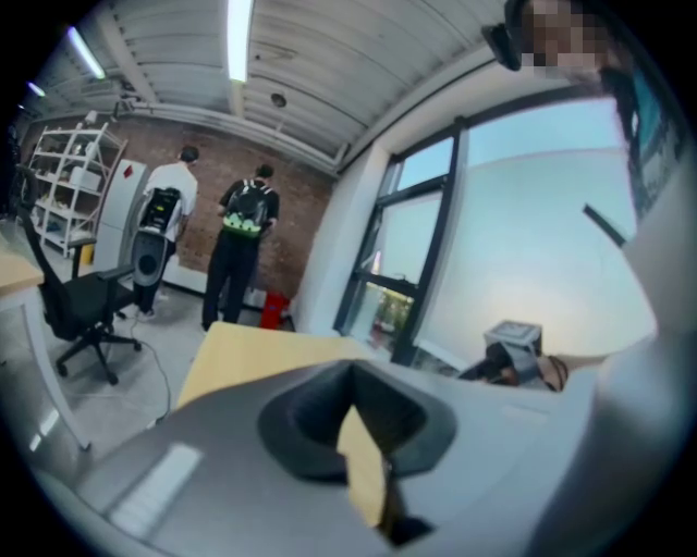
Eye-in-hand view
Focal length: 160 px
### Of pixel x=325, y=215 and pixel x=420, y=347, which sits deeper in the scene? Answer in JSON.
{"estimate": "pixel x=325, y=215"}

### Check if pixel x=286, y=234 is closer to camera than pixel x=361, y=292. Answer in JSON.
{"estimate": false}

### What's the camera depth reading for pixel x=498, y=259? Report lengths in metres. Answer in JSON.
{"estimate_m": 0.70}

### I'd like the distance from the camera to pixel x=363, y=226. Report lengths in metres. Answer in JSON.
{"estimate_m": 1.81}

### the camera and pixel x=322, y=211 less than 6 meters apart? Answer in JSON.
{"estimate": true}

